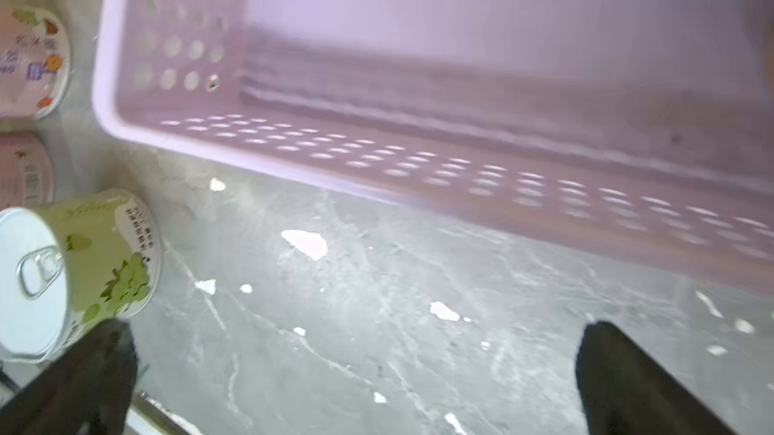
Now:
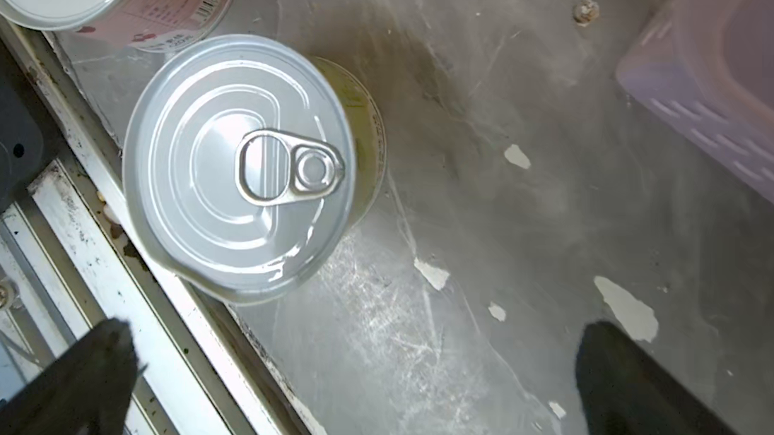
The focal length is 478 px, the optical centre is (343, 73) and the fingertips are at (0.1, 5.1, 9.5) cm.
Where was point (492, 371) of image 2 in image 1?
[258, 328]
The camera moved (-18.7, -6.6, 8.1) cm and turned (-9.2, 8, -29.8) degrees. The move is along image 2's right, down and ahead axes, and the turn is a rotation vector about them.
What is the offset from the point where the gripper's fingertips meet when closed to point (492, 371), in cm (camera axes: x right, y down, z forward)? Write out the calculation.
Same point in image 1: (258, 328)
Lens distortion: small
Corrected for the turn = (258, 328) rotated by (9.2, -8, 29.8) degrees = (100, 160)
Parallax in x = 100 - 492 = -392 px
Pixels from centre = 100 - 343 = -243 px
Depth = (focal length * move right - pixels from centre * move ahead) / parallax = (478 * (-18.7) - (-243) * 8.1) / (-392) = (-8938.6 - (-1968.3)) / (-392) = -6970.3 / (-392) = 17.8 cm
Right of the camera ~ 5.5 cm
Down from the camera ~ 10.4 cm
Offset = (right, down, depth) - fingertips = (5.5, 10.4, 17.8) - (0.1, 5.1, 9.5) = (5.4, 5.3, 8.3) cm
If I closed now, would that point be between the fingertips? no
